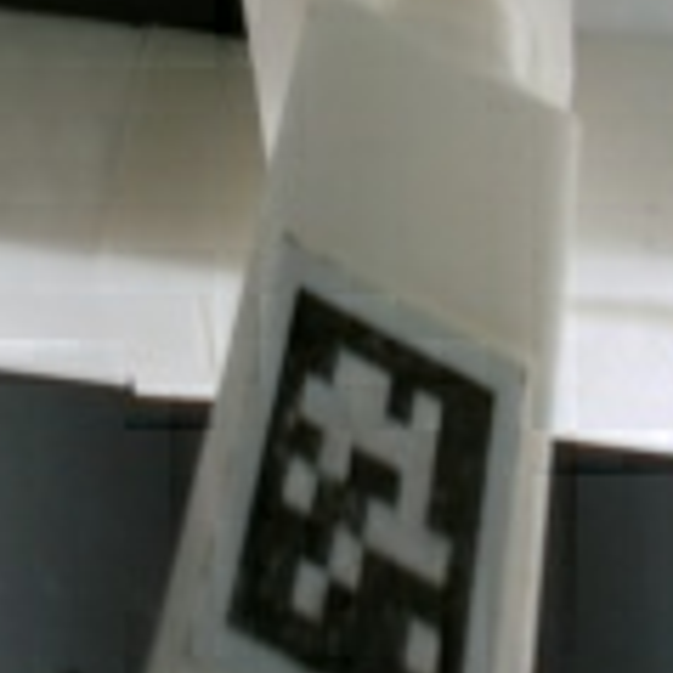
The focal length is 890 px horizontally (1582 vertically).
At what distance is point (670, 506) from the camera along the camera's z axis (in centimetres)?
21.1

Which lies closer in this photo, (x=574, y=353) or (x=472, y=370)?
(x=472, y=370)

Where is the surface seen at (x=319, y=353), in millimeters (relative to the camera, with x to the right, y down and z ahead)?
(-2, 1, 87)

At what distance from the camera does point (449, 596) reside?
3.19 inches

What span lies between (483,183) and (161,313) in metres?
0.074

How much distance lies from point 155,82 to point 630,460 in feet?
0.385

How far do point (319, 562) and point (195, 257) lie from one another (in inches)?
2.76

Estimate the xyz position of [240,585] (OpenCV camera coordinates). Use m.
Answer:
(-0.008, 0.012, 0.081)

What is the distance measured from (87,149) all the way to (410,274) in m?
0.083

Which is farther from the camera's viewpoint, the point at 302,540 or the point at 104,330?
the point at 104,330

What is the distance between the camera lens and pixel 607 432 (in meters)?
0.148

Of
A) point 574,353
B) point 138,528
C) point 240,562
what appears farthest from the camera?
point 138,528

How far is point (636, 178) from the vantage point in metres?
0.132

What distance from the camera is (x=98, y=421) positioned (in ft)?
0.753

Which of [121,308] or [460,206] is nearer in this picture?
[460,206]

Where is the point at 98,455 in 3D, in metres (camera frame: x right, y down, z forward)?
(-0.061, 0.017, 0.238)

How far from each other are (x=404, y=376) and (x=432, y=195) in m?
0.013

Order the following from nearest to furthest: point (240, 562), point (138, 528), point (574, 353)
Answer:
point (240, 562) → point (574, 353) → point (138, 528)

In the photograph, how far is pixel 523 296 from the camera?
0.090 meters

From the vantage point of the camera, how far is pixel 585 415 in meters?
0.147

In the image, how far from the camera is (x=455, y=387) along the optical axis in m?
0.087

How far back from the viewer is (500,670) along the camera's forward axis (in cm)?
8.0

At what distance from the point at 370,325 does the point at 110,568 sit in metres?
0.195
